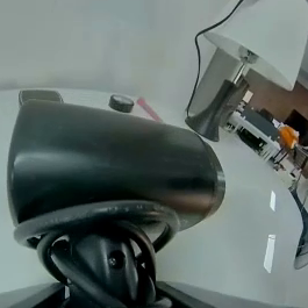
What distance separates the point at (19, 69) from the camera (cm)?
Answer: The camera is 27.1 cm from the point at (19, 69).
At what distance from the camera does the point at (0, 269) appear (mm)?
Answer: The point at (0, 269) sits about 72 mm away.
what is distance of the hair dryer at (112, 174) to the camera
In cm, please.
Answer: Depth: 9.1 cm.
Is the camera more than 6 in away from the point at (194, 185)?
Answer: nope
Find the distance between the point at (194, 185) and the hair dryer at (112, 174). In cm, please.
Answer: ~5.4 cm
